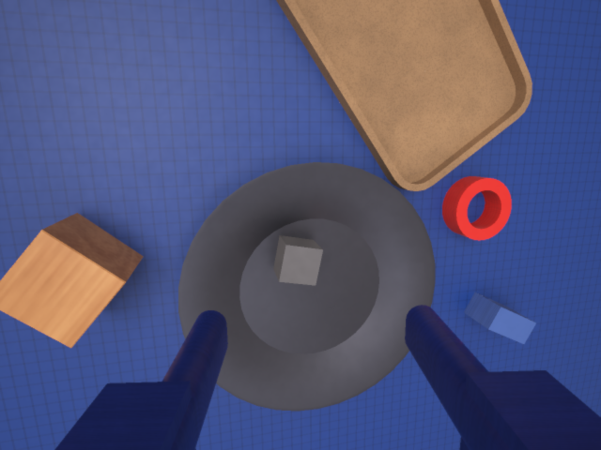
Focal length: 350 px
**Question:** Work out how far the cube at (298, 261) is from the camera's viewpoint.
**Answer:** 0.247 m.

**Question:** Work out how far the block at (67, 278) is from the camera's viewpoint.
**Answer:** 0.198 m.

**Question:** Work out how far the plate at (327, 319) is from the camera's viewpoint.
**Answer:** 0.293 m.

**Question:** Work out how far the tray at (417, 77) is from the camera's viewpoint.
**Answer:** 0.266 m.

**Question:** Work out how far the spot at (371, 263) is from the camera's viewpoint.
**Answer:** 0.291 m.

